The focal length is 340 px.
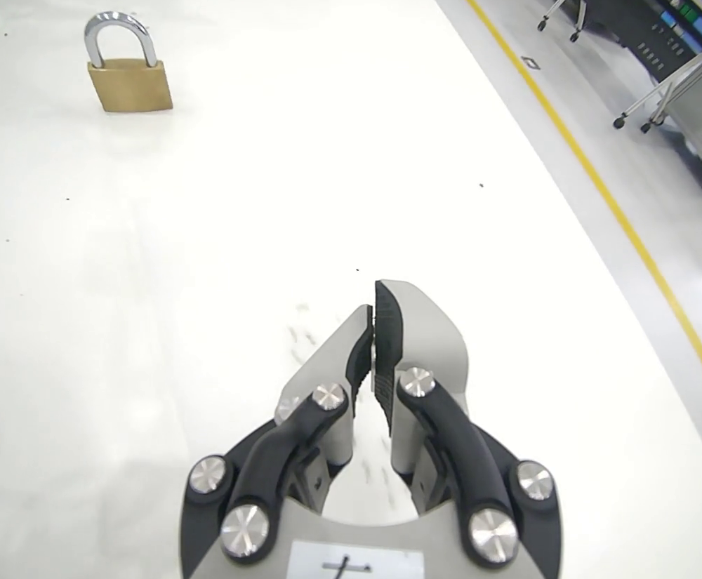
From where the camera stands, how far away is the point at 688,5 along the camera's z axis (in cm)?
185.9

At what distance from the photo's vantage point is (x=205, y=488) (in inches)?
2.62

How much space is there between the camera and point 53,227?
189 millimetres

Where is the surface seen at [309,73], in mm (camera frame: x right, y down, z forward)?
(-34, -190, 299)

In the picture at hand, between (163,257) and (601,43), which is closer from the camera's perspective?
(163,257)

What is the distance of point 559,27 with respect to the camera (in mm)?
2643

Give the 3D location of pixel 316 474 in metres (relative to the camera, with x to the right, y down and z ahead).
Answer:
(-0.008, 0.045, 0.080)

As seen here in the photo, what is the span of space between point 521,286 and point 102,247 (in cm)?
28.3

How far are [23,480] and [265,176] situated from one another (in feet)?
0.698

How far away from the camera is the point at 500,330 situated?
0.231 meters

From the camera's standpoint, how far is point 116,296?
18.1cm

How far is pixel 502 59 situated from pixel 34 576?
2.746 m

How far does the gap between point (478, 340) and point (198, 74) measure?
0.295 metres

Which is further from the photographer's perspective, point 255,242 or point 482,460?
point 255,242

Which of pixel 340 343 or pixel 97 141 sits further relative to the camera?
pixel 97 141

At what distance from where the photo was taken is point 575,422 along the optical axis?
0.214 metres

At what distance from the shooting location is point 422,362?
9.2 centimetres
